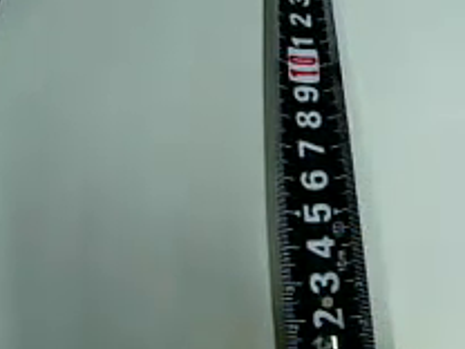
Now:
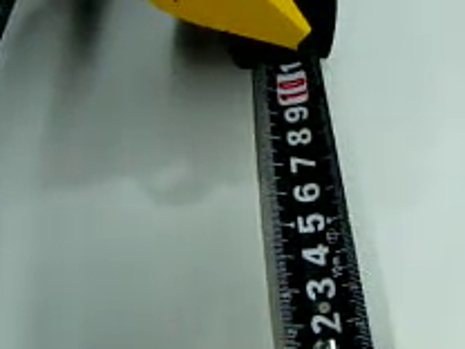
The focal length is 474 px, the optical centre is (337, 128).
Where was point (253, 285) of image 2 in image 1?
out of view
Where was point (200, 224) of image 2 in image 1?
out of view
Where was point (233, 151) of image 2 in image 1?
out of view
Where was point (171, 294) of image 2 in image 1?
[185, 0]
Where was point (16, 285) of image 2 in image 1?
[51, 20]
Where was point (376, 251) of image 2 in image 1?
out of view
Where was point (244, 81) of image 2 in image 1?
out of view
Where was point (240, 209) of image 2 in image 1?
out of view
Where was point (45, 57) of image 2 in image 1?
out of view
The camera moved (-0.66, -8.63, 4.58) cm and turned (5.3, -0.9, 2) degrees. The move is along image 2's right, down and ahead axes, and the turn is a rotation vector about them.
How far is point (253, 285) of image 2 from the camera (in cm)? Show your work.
In image 1: out of view, so can't triangulate
Depth ≈ 14.0 cm
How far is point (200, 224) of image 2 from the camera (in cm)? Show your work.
In image 1: out of view, so can't triangulate
Depth ≈ 15.1 cm
